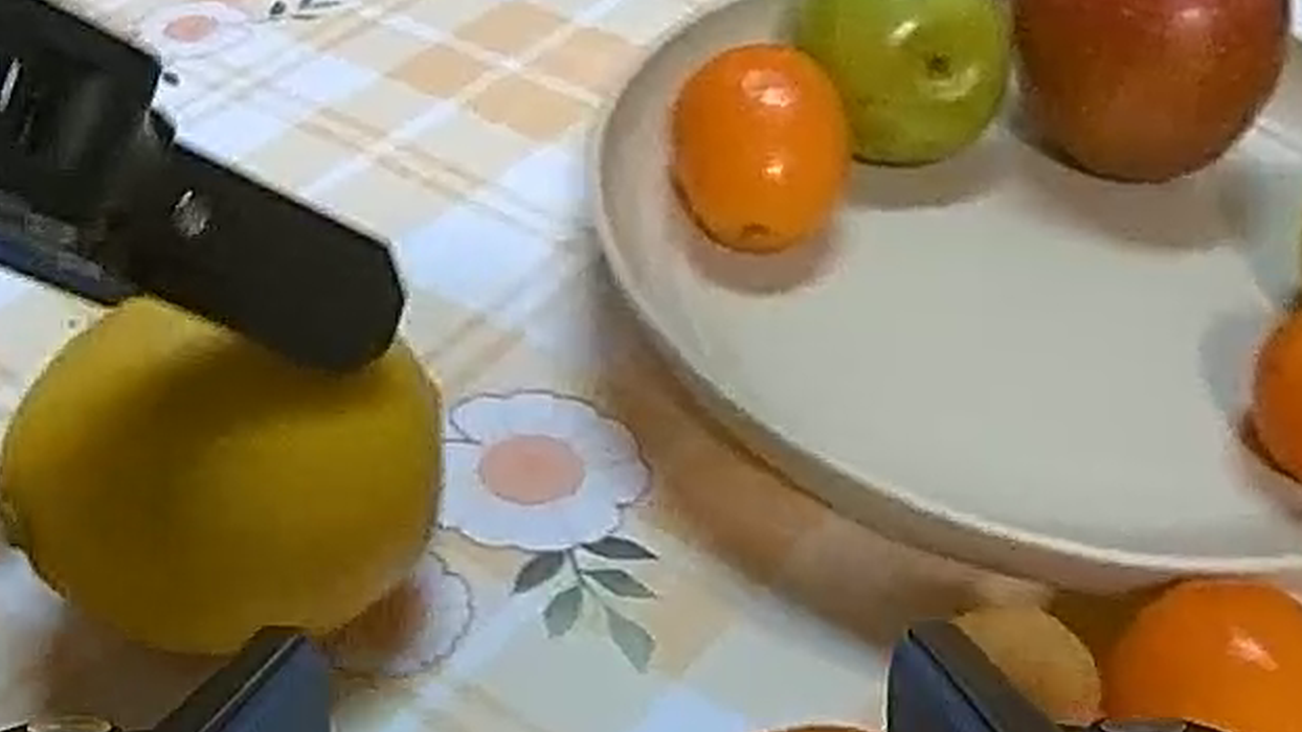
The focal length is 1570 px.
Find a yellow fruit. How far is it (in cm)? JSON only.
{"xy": [185, 484], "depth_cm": 19.8}
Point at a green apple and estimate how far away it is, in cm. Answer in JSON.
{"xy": [907, 30], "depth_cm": 30.8}
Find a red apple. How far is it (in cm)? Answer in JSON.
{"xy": [1152, 11], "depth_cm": 29.6}
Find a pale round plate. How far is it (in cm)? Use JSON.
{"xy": [1012, 350], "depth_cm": 28.8}
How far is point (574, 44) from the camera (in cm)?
37.9
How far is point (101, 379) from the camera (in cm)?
20.5
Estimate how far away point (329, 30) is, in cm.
38.3
